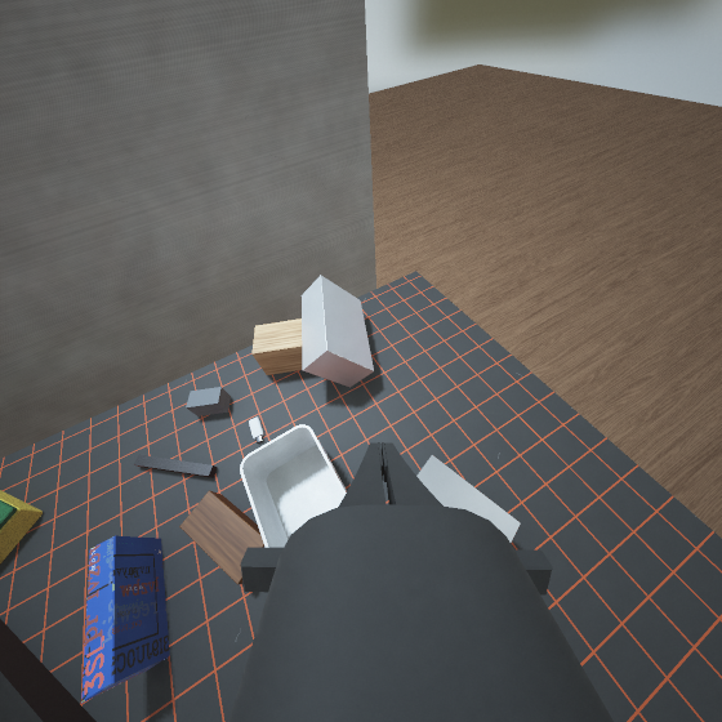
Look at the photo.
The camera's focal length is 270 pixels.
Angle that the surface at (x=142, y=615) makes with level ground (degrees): 90 deg
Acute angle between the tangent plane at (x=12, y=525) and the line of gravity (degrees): 1 deg
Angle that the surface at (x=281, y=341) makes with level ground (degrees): 0 deg
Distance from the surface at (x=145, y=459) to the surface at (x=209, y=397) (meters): 0.10 m
